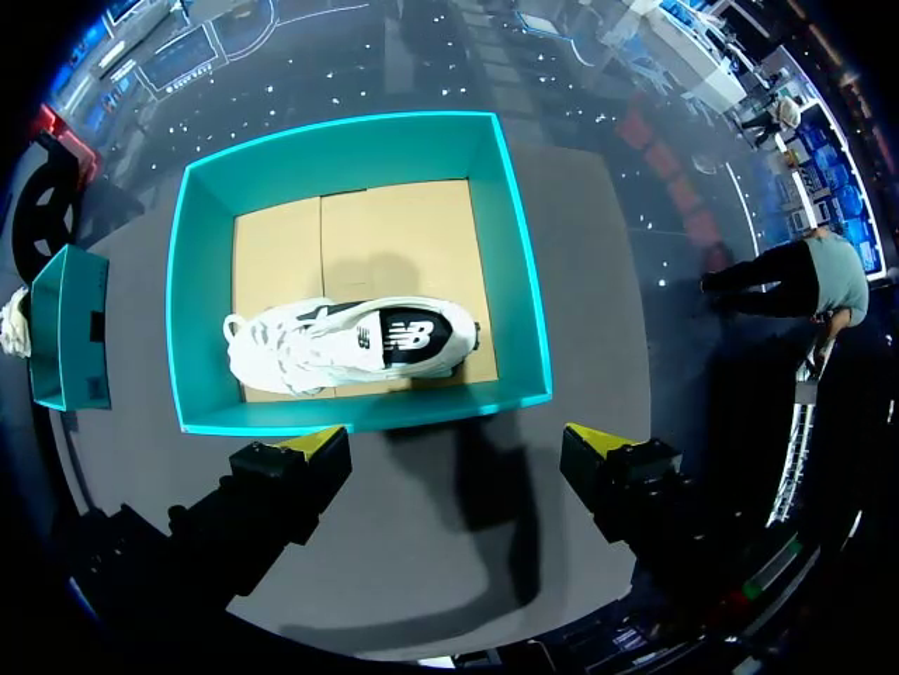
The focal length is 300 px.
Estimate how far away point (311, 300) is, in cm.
32.2
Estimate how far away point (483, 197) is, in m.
0.338
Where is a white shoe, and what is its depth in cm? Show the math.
Position in the image: (353, 342)
Edge pixels: (346, 303), (358, 384)
Size in pixels = √((358 − 346)² + (384 − 303)²) = 82 px
True size ≈ 7.8 cm
Distance = focal length × true size / size in pixels = 300 × 7.8 / 82 = 28.5 cm
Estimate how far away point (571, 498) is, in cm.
38.9
